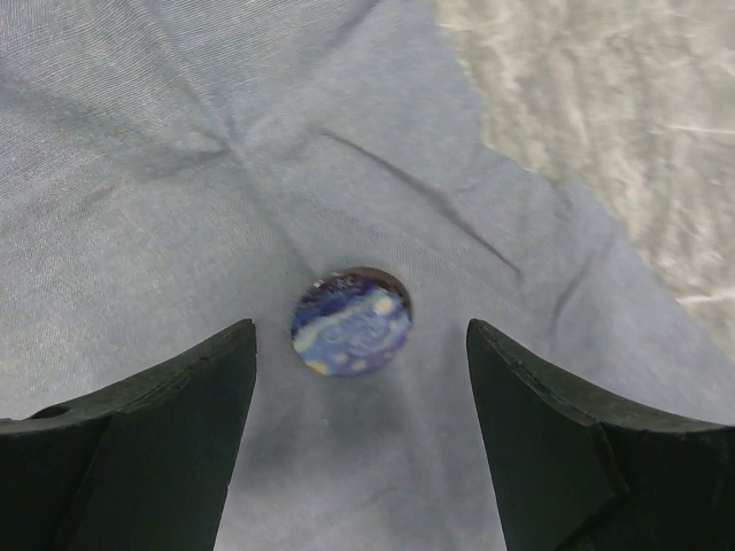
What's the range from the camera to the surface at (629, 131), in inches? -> 6.9 in
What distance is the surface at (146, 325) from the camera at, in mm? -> 147 mm
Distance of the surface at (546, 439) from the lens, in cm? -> 7.8 cm
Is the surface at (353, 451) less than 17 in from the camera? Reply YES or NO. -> YES
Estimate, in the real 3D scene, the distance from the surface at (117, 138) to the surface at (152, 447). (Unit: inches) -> 3.7 in
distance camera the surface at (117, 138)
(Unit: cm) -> 13.0 cm
